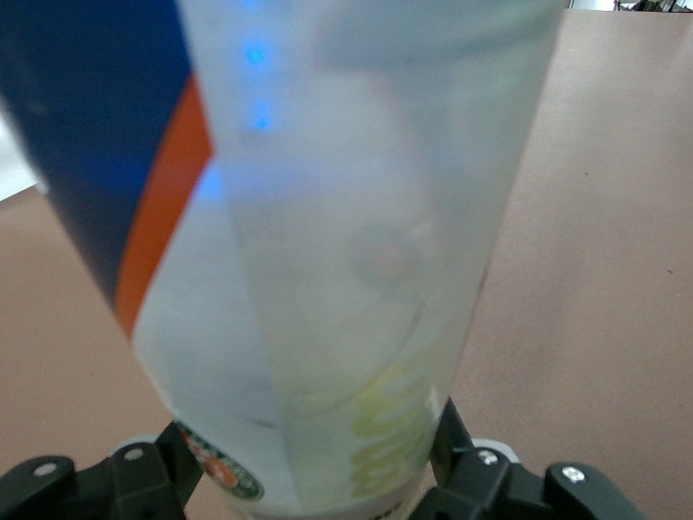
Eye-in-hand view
Operator: what depth is the can at <347, 237> at
Roughly is fine.
Robot: I'd say 3 inches.
Operator: Estimate how far the spot at pixel <43, 423> lies from the can at <347, 237> in the physical scene. Roughly is fine.
Robot: It's about 10 inches.
Operator: Compared with the spot at pixel <287, 228>, is the spot at pixel <43, 423> farther from the camera?
Robot: Yes.
Operator: Tell me how far into the scene the spot at pixel <159, 454> sits, measured from the camera. Roughly is fine.
Robot: The camera is 4 inches from the spot at pixel <159, 454>.
Operator: Depth-wise, which is further back, the spot at pixel <591, 112> or the spot at pixel <417, 187>?
Robot: Looks like the spot at pixel <591, 112>.
Operator: How far is the spot at pixel <235, 401> from where the picture was taken? Roughly is fine.
Robot: About 3 inches.
Operator: Report the depth value at the spot at pixel <384, 273>. Roughly is fine.
Robot: Around 3 inches.
